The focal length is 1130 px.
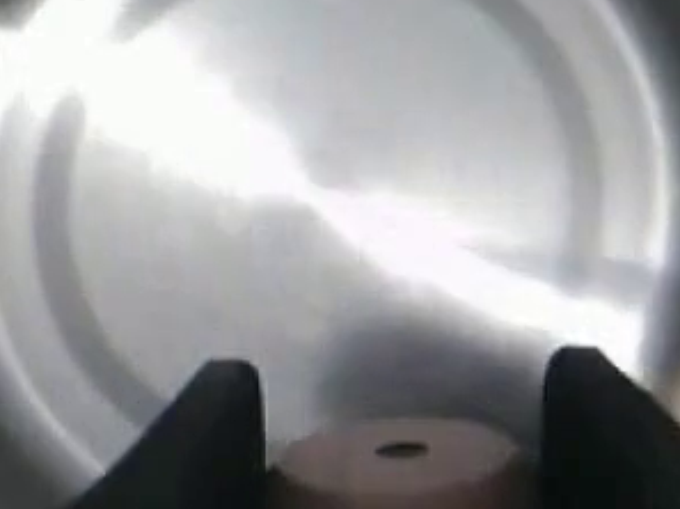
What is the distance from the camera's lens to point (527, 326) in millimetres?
226

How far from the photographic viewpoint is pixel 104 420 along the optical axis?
233mm

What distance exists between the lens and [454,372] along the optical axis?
0.111 meters

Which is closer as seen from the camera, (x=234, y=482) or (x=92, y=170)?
(x=234, y=482)

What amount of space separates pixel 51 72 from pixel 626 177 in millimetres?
118

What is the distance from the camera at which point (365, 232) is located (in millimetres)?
229

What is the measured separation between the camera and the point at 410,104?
0.748ft

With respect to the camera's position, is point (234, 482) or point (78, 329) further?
point (78, 329)

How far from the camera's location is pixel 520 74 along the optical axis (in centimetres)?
22.6

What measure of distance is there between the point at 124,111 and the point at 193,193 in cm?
2.2

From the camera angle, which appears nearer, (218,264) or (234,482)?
(234,482)

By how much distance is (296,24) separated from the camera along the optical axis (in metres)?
0.229

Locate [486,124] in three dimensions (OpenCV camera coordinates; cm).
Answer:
(3.0, -2.6, 22.7)

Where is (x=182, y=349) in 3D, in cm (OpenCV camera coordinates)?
(-3.2, 1.9, 23.2)

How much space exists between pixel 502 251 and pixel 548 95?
3.3 cm

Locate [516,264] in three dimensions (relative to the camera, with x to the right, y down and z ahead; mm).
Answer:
(35, 2, 226)

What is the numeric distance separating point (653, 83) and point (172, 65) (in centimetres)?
9.7

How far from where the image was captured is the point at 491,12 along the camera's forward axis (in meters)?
0.226

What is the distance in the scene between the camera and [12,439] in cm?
22.8

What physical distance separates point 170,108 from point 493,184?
6.8 centimetres

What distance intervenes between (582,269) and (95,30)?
0.360 ft
